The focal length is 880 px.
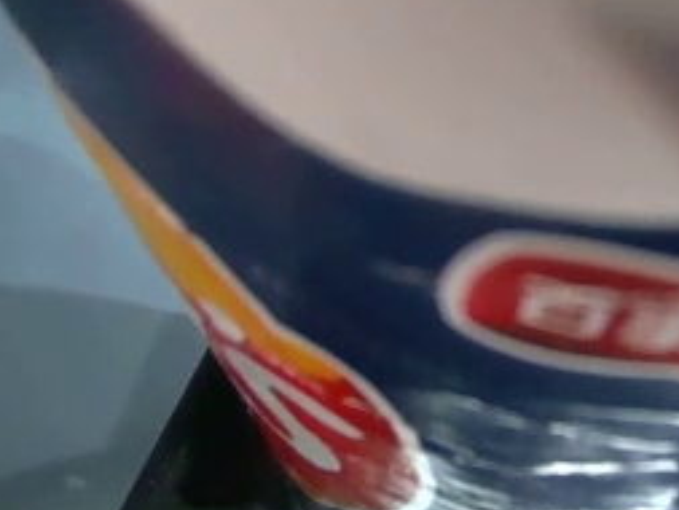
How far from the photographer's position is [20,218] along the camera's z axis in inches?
9.51

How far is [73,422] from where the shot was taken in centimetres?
21.9

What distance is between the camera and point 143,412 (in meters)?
0.23

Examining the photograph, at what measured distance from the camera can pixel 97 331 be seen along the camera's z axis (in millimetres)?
232

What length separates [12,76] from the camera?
10.25 inches
